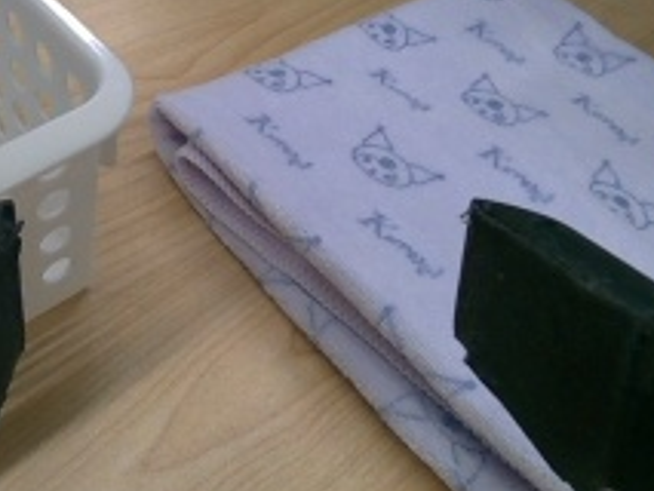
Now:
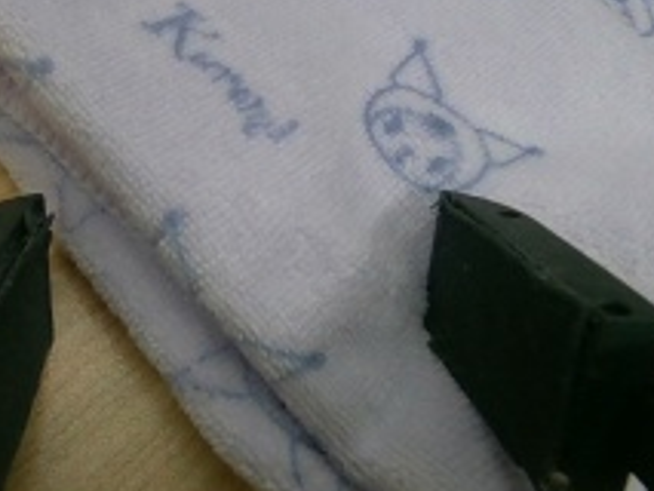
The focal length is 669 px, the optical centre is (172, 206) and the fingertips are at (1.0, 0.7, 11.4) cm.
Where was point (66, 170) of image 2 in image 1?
[313, 297]
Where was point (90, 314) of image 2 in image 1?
[329, 377]
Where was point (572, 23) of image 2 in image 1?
[596, 220]
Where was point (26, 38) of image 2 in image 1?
[306, 226]
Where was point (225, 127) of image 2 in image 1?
[408, 270]
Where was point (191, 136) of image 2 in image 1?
[392, 274]
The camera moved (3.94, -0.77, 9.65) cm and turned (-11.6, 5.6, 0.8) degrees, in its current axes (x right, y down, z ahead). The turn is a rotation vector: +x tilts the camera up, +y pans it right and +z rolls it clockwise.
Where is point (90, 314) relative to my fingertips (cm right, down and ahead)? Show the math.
In image 1: (329, 377)
Lens distortion: small
Without the rotation = (329, 377) rotated by (11.6, -5.6, -0.8) degrees = (259, 235)
Disparity in x = 259 - 90 = 169 px
Pixels from centre = 259 - 172 = 87 px
Depth = (focal length * move right - pixels from centre * move ahead) / disparity = (669 * 3.94 - 87 * 9.65) / 169 = (2635.86 - 839.55) / 169 = 1796.31 / 169 = 10.6 cm
Right of the camera = (x - centre x) * depth / focal length = (90 - 172) * 10.6 / 669 = -1.3 cm
Down from the camera = (y - centre y) * depth / focal length = (314 - 206) * 10.6 / 669 = 1.7 cm
From the fingertips = (right, down, depth) - fingertips = (-1.3, 1.7, 10.6) - (1.0, 0.7, 11.4) = (-2.3, 1.0, -0.8) cm
Would the fingertips close on that exact spot? maybe
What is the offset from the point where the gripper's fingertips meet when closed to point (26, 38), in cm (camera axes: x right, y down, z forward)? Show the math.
In image 1: (306, 226)
Lens distortion: small
Without the rotation = (306, 226) rotated by (11.6, -5.6, -0.8) degrees = (240, 89)
Disparity in x = 240 - 26 = 214 px
Pixels from centre = 240 - 172 = 68 px
Depth = (focal length * move right - pixels from centre * move ahead) / disparity = (669 * 3.94 - 68 * 9.65) / 214 = (2635.86 - 656.2) / 214 = 1979.66 / 214 = 9.3 cm
Right of the camera = (x - centre x) * depth / focal length = (26 - 172) * 9.3 / 669 = -2.0 cm
Down from the camera = (y - centre y) * depth / focal length = (38 - 206) * 9.3 / 669 = -2.3 cm
From the fingertips = (right, down, depth) - fingertips = (-2.0, -2.3, 9.3) - (1.0, 0.7, 11.4) = (-3.0, -3.0, -2.1) cm
Would the fingertips close on that exact spot? no
